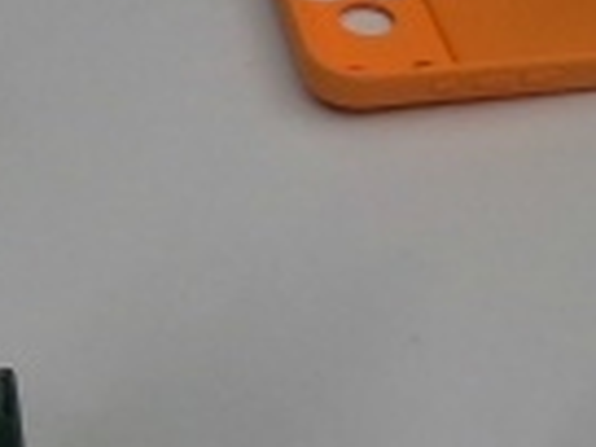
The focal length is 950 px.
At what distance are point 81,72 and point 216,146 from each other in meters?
0.048

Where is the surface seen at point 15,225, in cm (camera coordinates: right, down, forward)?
(-6.7, 0.1, 24.0)

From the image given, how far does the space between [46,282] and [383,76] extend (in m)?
0.103

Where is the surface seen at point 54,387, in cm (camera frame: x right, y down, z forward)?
(-5.1, 3.6, 20.8)

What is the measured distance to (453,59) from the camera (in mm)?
282

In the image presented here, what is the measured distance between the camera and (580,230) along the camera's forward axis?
238 mm

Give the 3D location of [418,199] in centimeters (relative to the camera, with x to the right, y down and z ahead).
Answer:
(3.1, -0.6, 24.5)

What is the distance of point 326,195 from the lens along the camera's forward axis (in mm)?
246

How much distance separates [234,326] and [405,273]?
43mm

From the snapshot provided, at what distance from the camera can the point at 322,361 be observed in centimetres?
21.2

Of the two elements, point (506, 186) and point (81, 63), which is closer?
point (506, 186)

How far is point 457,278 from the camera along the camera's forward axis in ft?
0.748

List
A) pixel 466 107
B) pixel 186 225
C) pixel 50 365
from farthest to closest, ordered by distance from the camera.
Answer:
pixel 466 107
pixel 186 225
pixel 50 365

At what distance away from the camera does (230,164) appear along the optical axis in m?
0.254

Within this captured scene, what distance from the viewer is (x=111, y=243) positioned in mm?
235

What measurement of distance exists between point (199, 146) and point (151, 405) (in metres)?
0.079

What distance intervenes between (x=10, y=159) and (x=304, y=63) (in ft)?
0.265

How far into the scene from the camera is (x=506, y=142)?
0.851 feet

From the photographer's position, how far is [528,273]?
0.229m

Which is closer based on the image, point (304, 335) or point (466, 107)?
point (304, 335)

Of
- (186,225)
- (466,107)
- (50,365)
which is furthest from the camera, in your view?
(466,107)

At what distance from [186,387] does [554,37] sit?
0.524 ft
